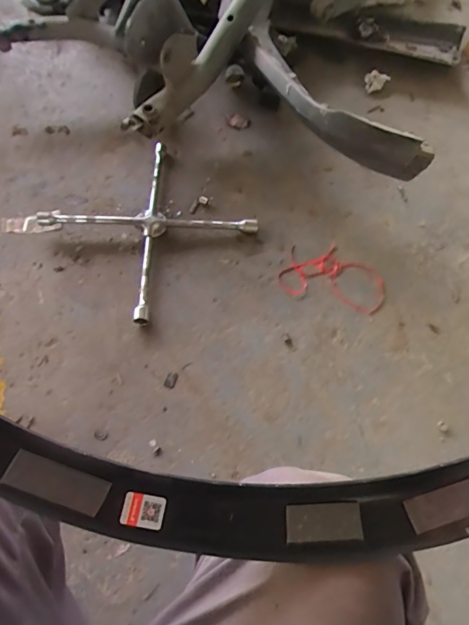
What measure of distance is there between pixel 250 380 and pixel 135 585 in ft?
1.173

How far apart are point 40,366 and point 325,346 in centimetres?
51.9

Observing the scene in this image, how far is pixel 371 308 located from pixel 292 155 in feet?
1.388

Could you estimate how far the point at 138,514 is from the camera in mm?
290

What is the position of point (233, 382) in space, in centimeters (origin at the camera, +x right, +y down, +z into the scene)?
(-0.2, 12.7, 75.2)

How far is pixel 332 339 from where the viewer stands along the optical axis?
801mm

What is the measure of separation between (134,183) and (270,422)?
58.3 centimetres

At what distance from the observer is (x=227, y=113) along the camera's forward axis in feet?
3.337

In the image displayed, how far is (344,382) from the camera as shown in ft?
2.507

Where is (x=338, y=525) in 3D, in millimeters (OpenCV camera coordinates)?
(74, 151, 296)

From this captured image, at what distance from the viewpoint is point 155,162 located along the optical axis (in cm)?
90.9

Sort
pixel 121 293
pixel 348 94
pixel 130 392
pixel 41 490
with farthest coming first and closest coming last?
pixel 348 94 > pixel 121 293 > pixel 130 392 > pixel 41 490

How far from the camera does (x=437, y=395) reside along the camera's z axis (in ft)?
2.503

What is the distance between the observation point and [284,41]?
42.83 inches

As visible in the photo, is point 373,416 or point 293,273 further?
point 293,273

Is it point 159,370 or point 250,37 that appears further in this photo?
point 250,37

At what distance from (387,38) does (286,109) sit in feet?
1.400

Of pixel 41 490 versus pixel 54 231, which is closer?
pixel 41 490

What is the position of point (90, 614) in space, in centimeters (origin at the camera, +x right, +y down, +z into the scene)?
(-20.6, 43.1, 59.6)

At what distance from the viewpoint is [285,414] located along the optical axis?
28.61 inches

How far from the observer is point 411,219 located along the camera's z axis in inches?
36.25

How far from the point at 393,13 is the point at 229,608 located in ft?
4.831

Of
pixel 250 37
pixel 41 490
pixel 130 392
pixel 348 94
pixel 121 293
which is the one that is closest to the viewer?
pixel 41 490
